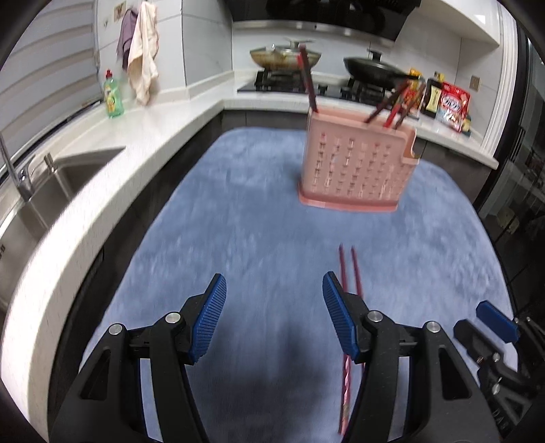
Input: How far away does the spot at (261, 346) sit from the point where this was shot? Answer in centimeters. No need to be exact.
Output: Roughly 19 cm.
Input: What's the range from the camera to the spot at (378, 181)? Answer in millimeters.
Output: Roughly 292 mm.
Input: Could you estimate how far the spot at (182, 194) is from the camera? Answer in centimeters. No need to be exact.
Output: Roughly 34 cm.
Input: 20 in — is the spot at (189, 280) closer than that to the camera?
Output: Yes.
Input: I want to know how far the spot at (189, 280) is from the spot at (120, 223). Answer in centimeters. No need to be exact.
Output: Roughly 18 cm.
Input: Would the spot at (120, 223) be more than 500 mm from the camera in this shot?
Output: No.
